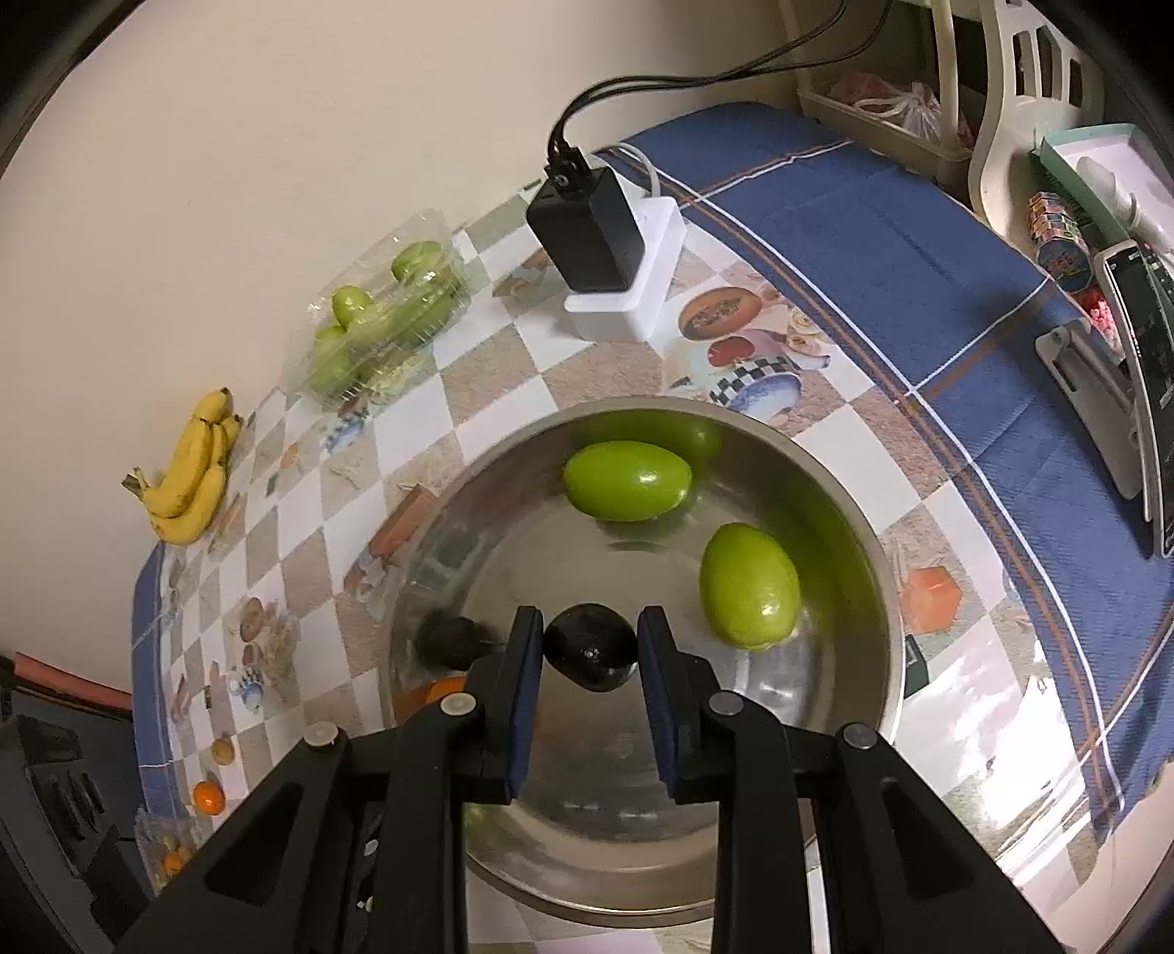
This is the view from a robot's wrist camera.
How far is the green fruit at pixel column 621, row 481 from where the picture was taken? 19.4 cm
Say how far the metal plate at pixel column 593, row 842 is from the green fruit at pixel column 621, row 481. 17.0 cm
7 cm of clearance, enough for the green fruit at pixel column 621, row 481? yes
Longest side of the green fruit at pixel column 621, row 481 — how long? 5.7 cm
